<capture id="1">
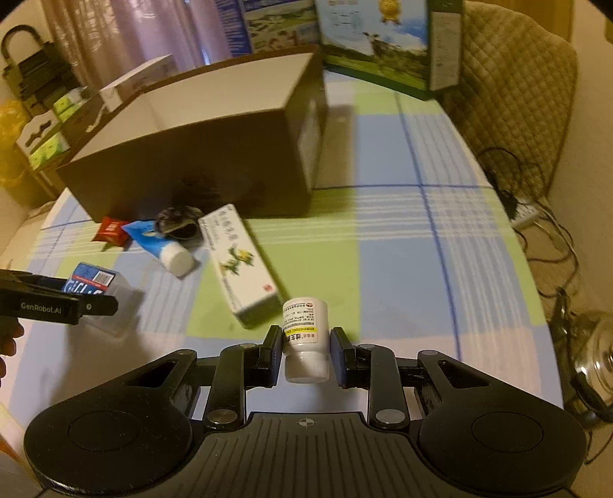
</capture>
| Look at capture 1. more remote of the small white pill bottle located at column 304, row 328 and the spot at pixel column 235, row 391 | the small white pill bottle located at column 304, row 328 |
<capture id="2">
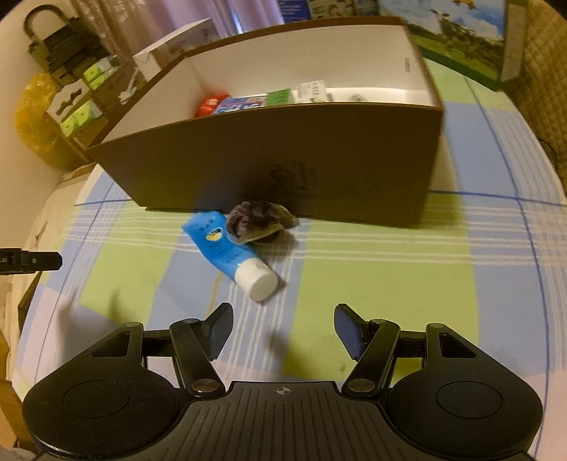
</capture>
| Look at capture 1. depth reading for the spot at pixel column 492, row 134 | 560 mm |
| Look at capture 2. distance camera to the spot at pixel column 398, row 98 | 303 mm |
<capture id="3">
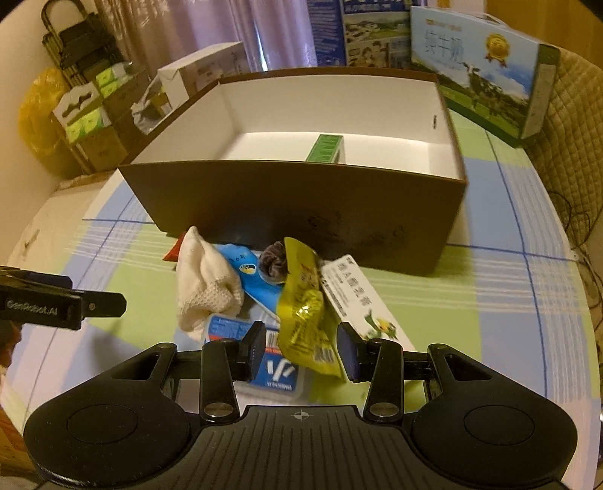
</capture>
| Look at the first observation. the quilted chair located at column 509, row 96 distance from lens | 468 mm |
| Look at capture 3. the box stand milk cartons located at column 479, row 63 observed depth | 315 mm |
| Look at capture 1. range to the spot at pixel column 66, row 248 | 351 mm |
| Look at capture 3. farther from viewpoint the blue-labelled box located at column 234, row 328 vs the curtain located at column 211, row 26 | the curtain |
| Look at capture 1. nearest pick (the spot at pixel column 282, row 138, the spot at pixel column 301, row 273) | the spot at pixel column 282, row 138 |
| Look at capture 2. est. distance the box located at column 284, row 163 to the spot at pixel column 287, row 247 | 79 mm |
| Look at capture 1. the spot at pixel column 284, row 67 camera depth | 359 mm |
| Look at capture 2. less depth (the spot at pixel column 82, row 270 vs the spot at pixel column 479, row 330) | the spot at pixel column 479, row 330 |
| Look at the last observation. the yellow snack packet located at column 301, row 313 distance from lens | 204 mm |
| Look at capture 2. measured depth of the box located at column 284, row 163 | 188 mm |
